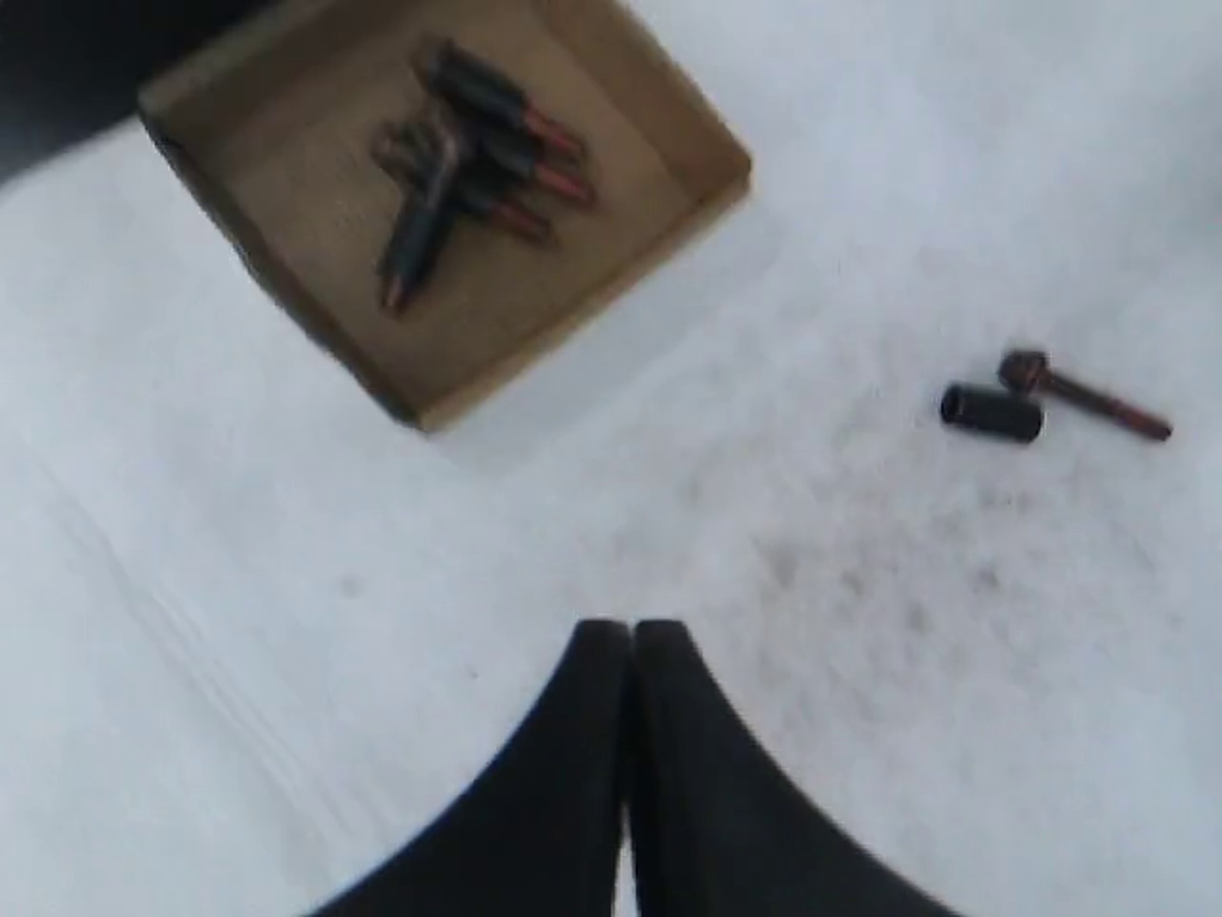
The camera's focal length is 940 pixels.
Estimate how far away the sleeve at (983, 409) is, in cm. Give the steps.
Physical size: about 4.1 cm
Edge pixels: (941, 399), (1043, 424)
Size in the image = sqrt((1043 - 941)^2 + (424 - 399)^2) = 105 px
Depth = focal length * physical size / size in the image = 940 * 4.1 / 105 = 36.7 cm
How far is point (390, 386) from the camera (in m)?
0.35
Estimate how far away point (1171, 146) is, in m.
0.42
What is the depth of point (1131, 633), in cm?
38.0
